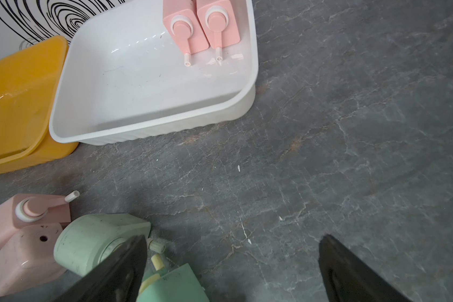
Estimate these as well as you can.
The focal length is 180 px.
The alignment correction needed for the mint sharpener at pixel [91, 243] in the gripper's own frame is 6.0 inches to the left and 3.6 inches down.
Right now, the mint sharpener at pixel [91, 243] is 7.5 inches from the gripper tips.
